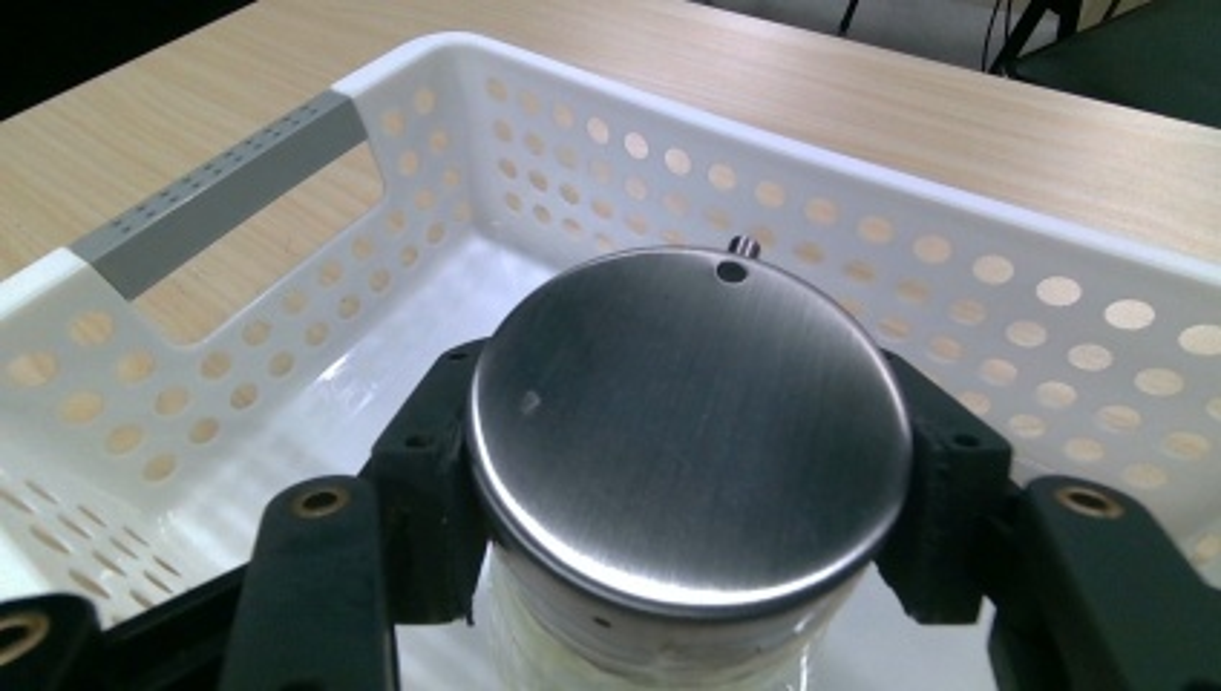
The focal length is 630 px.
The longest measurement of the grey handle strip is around 3in.
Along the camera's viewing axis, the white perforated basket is 6in out.
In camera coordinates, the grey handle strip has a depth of 6in.
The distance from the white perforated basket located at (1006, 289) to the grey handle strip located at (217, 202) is 8in.
